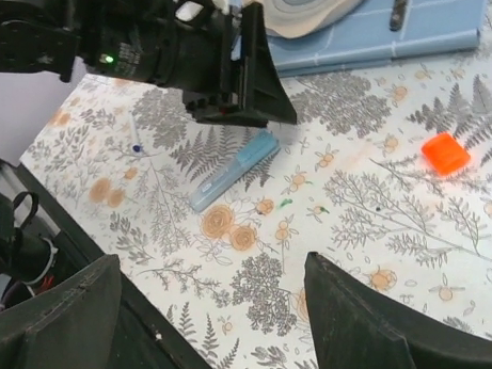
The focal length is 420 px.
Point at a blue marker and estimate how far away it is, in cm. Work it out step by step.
Position in the image: (265, 144)
Edges: (193, 208), (272, 136)
Size in the image = √((272 - 193)² + (208 - 136)²) = 107 px
Actual size ≈ 11.8 cm
Depth = focal length × actual size / size in the image = 420 × 11.8 / 107 = 46.3 cm
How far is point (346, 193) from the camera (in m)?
0.394
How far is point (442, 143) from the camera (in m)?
0.354
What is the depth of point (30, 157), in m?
0.737
